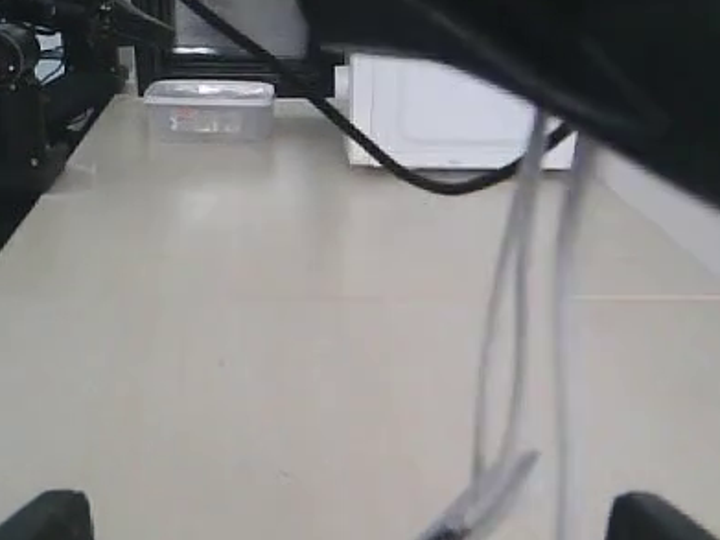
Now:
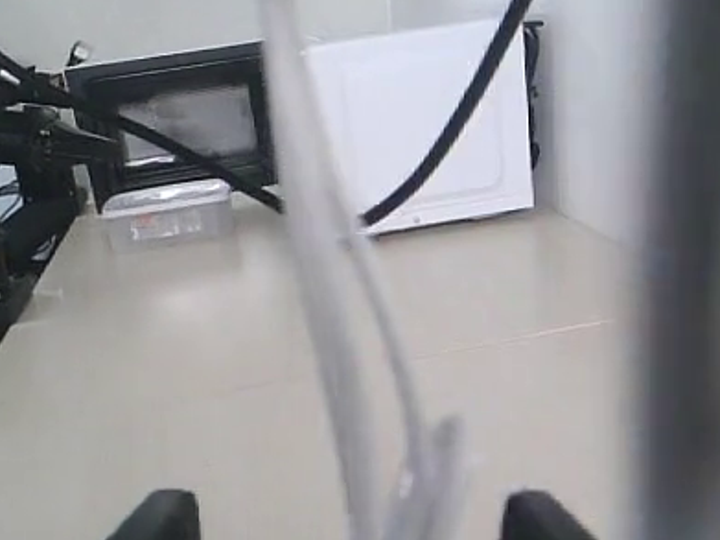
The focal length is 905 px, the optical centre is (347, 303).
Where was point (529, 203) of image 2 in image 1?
[569, 164]
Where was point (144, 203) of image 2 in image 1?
[187, 95]
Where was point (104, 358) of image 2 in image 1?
[131, 243]
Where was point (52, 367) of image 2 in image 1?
[80, 243]
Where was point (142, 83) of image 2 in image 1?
out of view
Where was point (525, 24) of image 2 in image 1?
out of view
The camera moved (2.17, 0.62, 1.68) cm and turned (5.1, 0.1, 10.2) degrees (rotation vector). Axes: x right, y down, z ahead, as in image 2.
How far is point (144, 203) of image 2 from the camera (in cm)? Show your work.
In image 1: (187, 95)
Lens distortion: small
Corrected for the turn = (187, 95) rotated by (-5.1, -0.1, -10.2) degrees = (161, 209)
Shift in x = 161 − 144 = 17 px
Pixels from centre = 161 − 347 = -186 px
Depth = (focal length × move right − pixels from centre × move ahead) / shift = (905 × 2.17 − (-186) × 1.68) / 17 = (1963.85 − (-312.48)) / 17 = 2276.33 / 17 = 133.9 cm
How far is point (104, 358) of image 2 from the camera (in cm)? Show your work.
In image 1: (131, 243)
Lens distortion: small
Corrected for the turn = (131, 243) rotated by (-5.1, -0.1, -10.2) degrees = (129, 363)
Shift in x = 129 − 104 = 25 px
Pixels from centre = 129 − 347 = -218 px
Depth = (focal length × move right − pixels from centre × move ahead) / shift = (905 × 2.17 − (-218) × 1.68) / 25 = (1963.85 − (-366.24)) / 25 = 2330.09 / 25 = 93.2 cm
